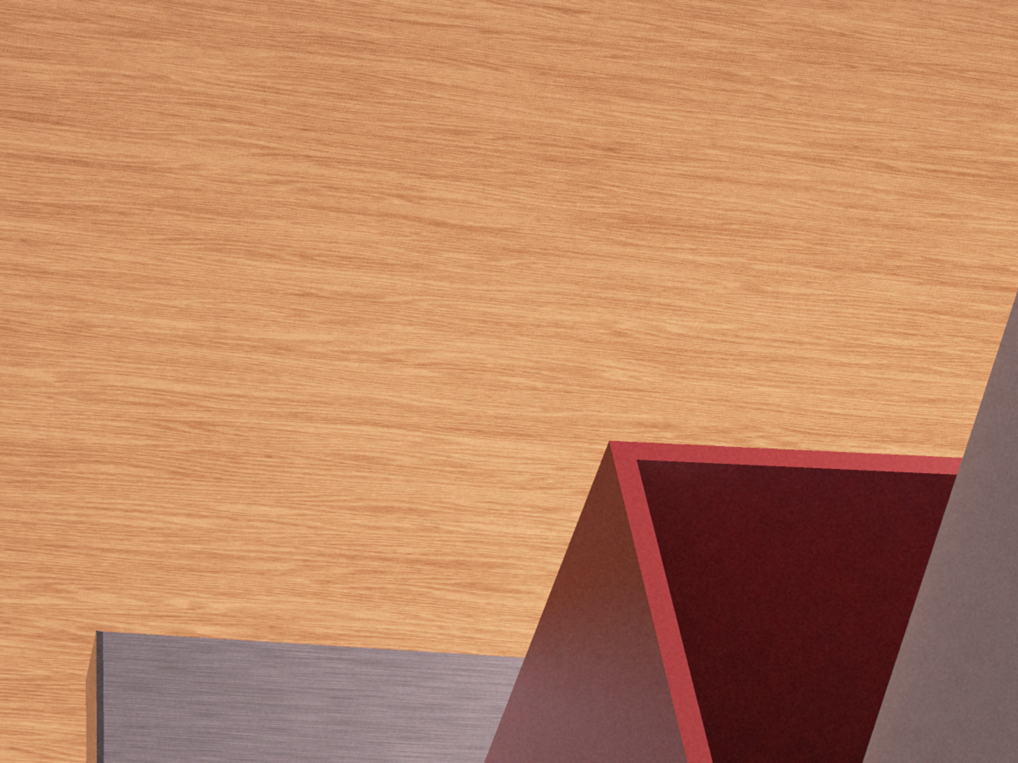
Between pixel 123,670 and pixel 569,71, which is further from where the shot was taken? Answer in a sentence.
The farther one is pixel 569,71.

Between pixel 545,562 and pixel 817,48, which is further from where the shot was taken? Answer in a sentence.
The farther one is pixel 817,48.

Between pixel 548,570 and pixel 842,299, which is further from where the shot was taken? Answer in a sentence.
The farther one is pixel 842,299.

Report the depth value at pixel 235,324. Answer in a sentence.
Its depth is about 2.30 m.

